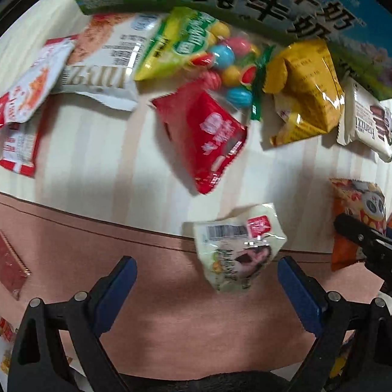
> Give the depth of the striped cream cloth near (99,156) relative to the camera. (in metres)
0.106 metres
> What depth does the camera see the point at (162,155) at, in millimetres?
111 millimetres
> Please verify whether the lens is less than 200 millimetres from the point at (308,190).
yes
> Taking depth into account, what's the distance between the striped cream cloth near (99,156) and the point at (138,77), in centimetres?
5.7 centimetres
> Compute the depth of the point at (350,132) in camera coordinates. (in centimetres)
12.2 centimetres
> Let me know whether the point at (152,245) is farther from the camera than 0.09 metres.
yes
